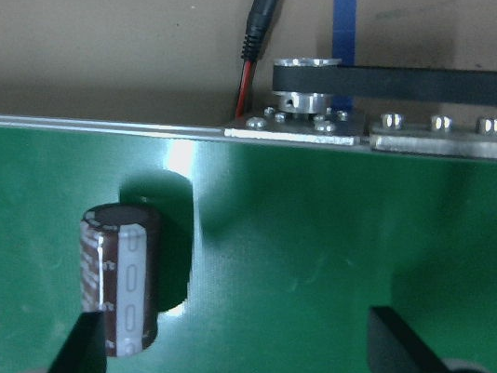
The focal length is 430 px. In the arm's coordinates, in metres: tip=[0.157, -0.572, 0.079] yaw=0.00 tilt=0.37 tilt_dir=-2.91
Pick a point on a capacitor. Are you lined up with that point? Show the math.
Capacitor: pixel (120, 279)
Where the gripper would land: (242, 302)
Error right in the picture ≈ -0.040 m
Error up in the picture ≈ 0.015 m
Picture right, in the arm's axes = (cos(yaw), sin(yaw)) = (cos(0.00), sin(0.00)) = (1.000, 0.000)
Picture up, in the arm's axes = (-sin(yaw), cos(yaw)) = (0.000, 1.000)
Move = error right * picture right + error up * picture up = -0.040 * (1.000, 0.000) + 0.015 * (0.000, 1.000) = (-0.040, 0.015) m
Goal = tip + move = (0.157, -0.572) + (-0.040, 0.015) = (0.117, -0.557) m
Length of the move = sqrt((-0.040)^2 + 0.015^2) = 0.043 m
Lined up (within 0.02 m)? 0.043 >= 0.02, so no
